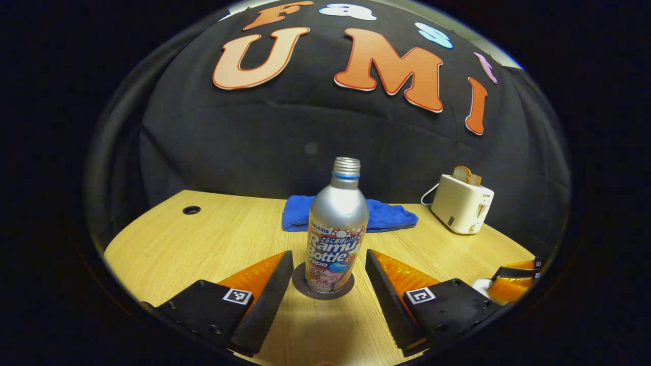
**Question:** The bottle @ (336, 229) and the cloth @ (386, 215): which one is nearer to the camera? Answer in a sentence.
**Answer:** When the bottle @ (336, 229) and the cloth @ (386, 215) are compared by distance to the camera, the closer is the bottle.

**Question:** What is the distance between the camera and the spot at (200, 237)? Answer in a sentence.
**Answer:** The spot at (200, 237) lies at roughly 25.5 cm from the camera.

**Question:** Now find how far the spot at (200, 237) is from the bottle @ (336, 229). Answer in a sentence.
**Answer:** The direct distance between the bottle @ (336, 229) and the spot at (200, 237) works out to 30.4 cm.

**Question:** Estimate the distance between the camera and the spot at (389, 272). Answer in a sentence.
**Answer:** Relative to the camera, the spot at (389, 272) sits at a depth of 10.3 cm.

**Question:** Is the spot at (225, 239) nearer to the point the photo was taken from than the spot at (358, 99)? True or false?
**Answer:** true

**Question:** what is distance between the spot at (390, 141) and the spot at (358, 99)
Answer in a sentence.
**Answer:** The spot at (390, 141) and the spot at (358, 99) sit about 17.4 cm from each other.

